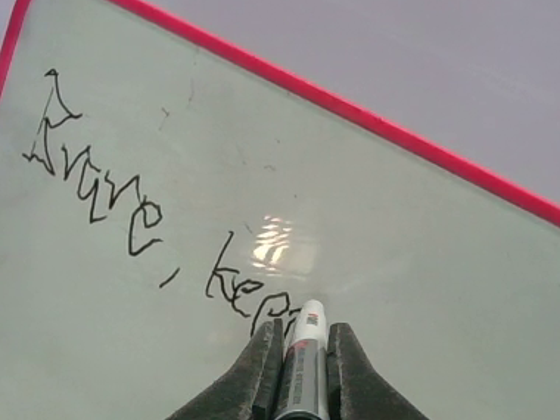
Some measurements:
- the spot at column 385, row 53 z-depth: 22.9 inches
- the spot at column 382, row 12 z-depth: 22.6 inches
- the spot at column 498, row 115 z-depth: 21.5 inches
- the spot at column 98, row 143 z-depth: 9.8 inches
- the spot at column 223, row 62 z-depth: 8.9 inches
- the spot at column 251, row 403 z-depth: 3.6 inches
